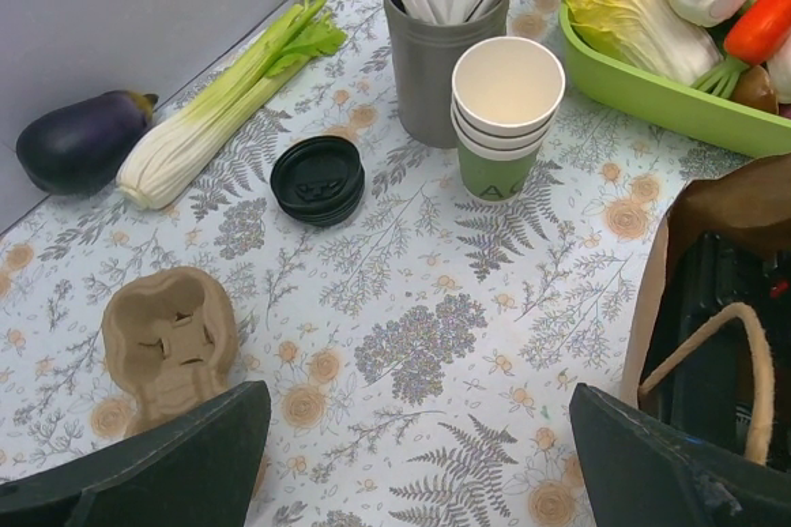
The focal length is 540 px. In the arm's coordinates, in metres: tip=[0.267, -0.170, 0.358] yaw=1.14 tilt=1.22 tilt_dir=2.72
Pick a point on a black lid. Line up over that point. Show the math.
Black lid: pixel (316, 180)
Going straight down, the gripper lands at: (433, 481)
Error right in the picture ≈ -0.118 m
Error up in the picture ≈ 0.287 m
Picture right, in the arm's axes = (cos(yaw), sin(yaw)) = (cos(1.14), sin(1.14)) = (0.418, 0.909)
Picture up, in the arm's axes = (-sin(yaw), cos(yaw)) = (-0.909, 0.418)
Move = error right · picture right + error up · picture up = -0.118 · (0.418, 0.909) + 0.287 · (-0.909, 0.418) = (-0.310, 0.013) m
Target = tip + move = (0.267, -0.170) + (-0.310, 0.013) = (-0.043, -0.157) m
Length of the move = √((-0.310)² + 0.013²) = 0.310 m
Already lined up (within 0.02 m)? 0.310 ≥ 0.02, so no
